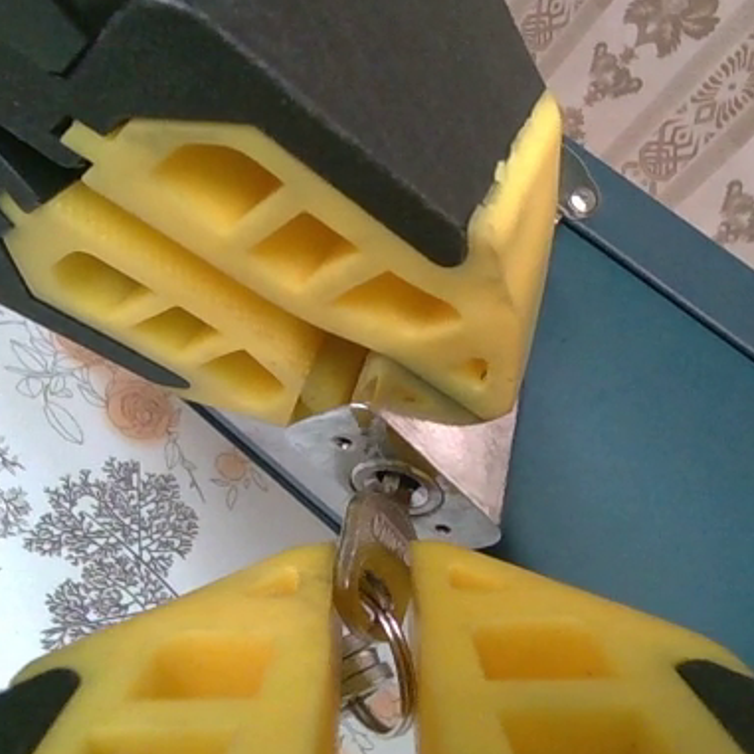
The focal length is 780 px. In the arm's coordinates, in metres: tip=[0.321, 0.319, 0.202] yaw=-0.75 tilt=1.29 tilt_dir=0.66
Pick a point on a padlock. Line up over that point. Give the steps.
Padlock: pixel (460, 466)
Going straight down, the gripper lands at: (373, 578)
Offset right in the picture ≈ 0.008 m
Offset up in the picture ≈ 0.012 m
Picture right, in the arm's axes = (cos(yaw), sin(yaw)) = (cos(-0.75), sin(-0.75)) = (0.732, -0.682)
Picture up, in the arm's axes = (-sin(yaw), cos(yaw)) = (0.682, 0.732)
Move = offset right × picture right + offset up × picture up = 0.008 × (0.732, -0.682) + 0.012 × (0.682, 0.732) = (0.014, 0.003) m
Goal = tip + move = (0.321, 0.319) + (0.014, 0.003) = (0.335, 0.322) m
Length of the move = √(0.014² + 0.003²) = 0.014 m
Lined up before moving (within 0.02 m)? 0.014 < 0.02, so yes
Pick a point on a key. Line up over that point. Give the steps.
Key: pixel (375, 545)
Going straight down, the gripper lands at: (373, 578)
Offset right in the picture ≈ -0.004 m
Offset up in the picture ≈ 0.000 m
Picture right, in the arm's axes = (cos(yaw), sin(yaw)) = (cos(-0.75), sin(-0.75)) = (0.732, -0.682)
Picture up, in the arm's axes = (-sin(yaw), cos(yaw)) = (0.682, 0.732)
Move = offset right × picture right + offset up × picture up = -0.004 × (0.732, -0.682) + 0.000 × (0.682, 0.732) = (-0.003, 0.003) m
Goal = tip + move = (0.321, 0.319) + (-0.003, 0.003) = (0.318, 0.322) m
Length of the move = √((-0.003)² + 0.003²) = 0.004 m
Lined up before moving (within 0.02 m)? 0.004 < 0.02, so yes
